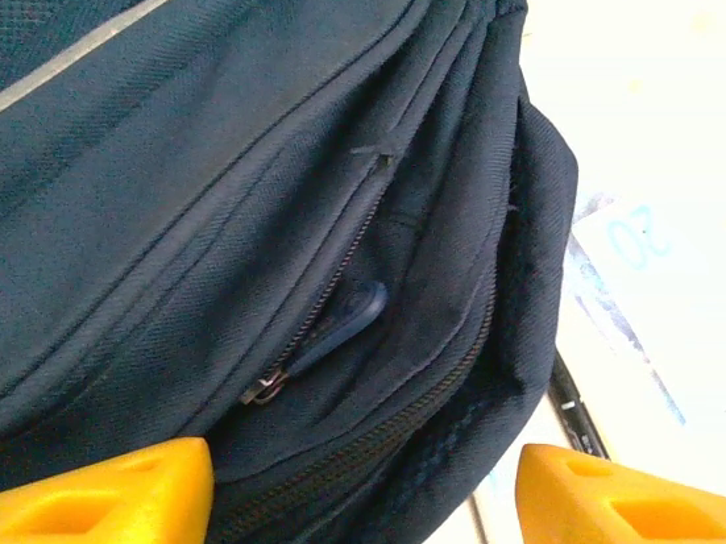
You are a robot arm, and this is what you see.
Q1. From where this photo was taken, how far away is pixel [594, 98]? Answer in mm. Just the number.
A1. 254

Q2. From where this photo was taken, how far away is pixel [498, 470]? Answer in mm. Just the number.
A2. 178

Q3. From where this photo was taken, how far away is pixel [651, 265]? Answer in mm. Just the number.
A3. 217

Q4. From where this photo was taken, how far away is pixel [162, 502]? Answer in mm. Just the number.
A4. 73

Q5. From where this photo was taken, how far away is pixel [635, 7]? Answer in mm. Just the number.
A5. 289

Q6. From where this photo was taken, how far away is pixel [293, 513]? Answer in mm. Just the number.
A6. 113

